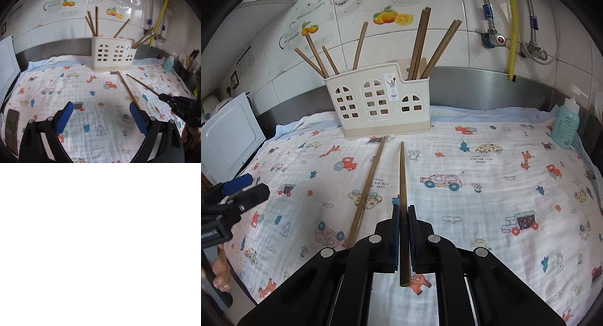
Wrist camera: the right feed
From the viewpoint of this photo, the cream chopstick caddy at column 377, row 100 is 25 centimeters away.
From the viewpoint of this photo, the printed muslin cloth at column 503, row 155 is 22 centimeters away.
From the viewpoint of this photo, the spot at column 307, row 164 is 27 centimeters away.
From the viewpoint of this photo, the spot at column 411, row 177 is 22 centimeters away.
